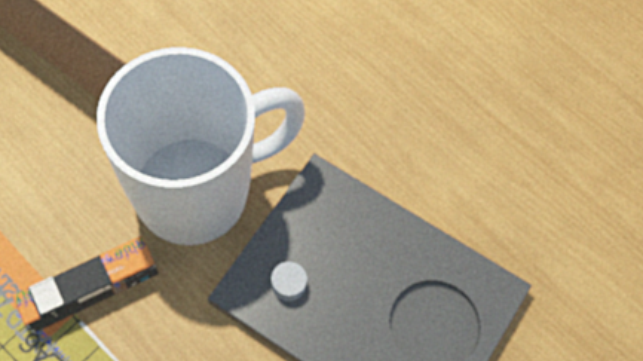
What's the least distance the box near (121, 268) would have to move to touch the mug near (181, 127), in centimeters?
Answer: 0.7
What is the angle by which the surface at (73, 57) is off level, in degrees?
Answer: 90
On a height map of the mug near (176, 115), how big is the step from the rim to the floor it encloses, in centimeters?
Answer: 8.1
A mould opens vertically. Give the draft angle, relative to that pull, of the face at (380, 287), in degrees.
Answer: 90
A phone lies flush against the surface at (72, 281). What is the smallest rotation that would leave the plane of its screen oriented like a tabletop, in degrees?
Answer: 0
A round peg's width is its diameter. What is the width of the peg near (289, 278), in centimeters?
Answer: 1.7
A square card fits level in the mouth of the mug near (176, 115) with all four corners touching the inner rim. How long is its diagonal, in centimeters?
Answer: 6.5
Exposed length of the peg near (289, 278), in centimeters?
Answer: 1.0
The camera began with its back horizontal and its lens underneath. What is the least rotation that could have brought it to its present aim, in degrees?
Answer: 25
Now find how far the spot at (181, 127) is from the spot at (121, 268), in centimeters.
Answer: 8.4
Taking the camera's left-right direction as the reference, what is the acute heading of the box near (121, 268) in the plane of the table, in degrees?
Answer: 29
